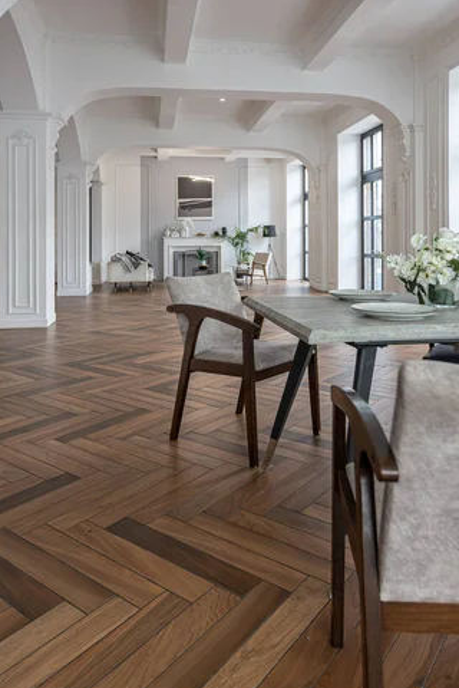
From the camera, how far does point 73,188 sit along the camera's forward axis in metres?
9.19

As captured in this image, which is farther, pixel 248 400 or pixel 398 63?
pixel 398 63

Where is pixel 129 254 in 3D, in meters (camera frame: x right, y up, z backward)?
(-1.97, 1.76, -11.25)

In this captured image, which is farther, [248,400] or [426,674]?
[248,400]

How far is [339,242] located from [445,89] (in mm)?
3685

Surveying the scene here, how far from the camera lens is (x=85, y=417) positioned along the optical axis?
2.80 metres

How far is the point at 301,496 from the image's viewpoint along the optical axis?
1.92 m

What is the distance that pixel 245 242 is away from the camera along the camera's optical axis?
13.7m

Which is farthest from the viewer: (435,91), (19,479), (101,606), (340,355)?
(435,91)

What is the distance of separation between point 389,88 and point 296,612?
6.34m

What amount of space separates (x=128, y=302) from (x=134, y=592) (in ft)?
25.0

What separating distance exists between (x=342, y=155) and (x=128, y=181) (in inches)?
240

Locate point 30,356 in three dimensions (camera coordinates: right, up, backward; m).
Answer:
(-1.49, -0.09, -4.34)

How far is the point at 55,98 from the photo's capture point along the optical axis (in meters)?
5.91

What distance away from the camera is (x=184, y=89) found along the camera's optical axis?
617 cm

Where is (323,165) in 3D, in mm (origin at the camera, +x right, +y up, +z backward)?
(1646, 3118, -9821)

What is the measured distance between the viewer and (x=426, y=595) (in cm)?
80

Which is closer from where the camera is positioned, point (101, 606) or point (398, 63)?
point (101, 606)

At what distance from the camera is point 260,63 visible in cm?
616

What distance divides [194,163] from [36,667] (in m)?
13.5

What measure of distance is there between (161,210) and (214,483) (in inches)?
485

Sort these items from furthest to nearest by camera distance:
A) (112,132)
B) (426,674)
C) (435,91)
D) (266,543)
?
(112,132), (435,91), (266,543), (426,674)

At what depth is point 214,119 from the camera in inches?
375
